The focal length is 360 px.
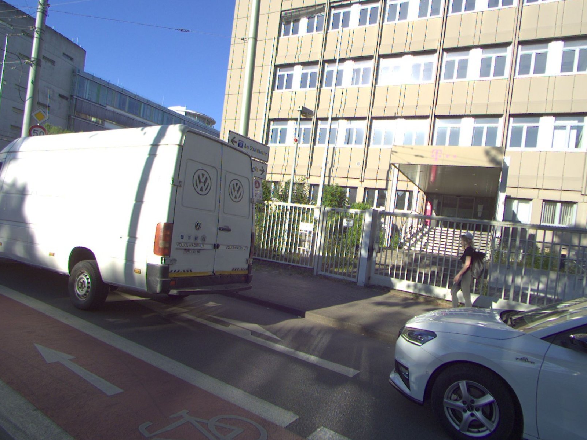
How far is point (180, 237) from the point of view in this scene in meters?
4.68

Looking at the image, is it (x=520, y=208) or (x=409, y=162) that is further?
(x=520, y=208)

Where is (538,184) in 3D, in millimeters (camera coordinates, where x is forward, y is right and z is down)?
(22087, 15386, -2174)

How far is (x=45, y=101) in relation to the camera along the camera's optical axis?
189 ft

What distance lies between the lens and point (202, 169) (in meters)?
5.03

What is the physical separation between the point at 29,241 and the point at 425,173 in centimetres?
1643

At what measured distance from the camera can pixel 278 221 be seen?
11891 millimetres

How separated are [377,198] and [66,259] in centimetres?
2415

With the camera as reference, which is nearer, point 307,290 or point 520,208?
point 307,290

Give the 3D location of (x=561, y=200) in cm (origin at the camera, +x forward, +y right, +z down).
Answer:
(2151, 1647, -116)

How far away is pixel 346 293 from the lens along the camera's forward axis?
334 inches

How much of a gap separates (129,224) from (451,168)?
14.8 metres

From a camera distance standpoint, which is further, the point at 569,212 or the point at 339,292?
the point at 569,212

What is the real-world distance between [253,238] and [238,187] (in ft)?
2.77

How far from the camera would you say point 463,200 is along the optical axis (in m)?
28.7

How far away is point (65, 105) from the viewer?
61185 mm

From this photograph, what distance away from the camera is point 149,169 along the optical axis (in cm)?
478

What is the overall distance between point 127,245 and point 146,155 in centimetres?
116

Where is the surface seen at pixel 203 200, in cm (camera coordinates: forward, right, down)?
(503, -123, -25)

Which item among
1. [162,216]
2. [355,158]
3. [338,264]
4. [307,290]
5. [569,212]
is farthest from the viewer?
[355,158]

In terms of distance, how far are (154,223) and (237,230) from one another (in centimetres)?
136

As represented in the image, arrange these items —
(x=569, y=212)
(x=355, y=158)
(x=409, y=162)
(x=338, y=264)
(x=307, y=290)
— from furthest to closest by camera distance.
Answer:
(x=355, y=158) → (x=569, y=212) → (x=409, y=162) → (x=338, y=264) → (x=307, y=290)

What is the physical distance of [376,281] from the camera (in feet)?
30.9
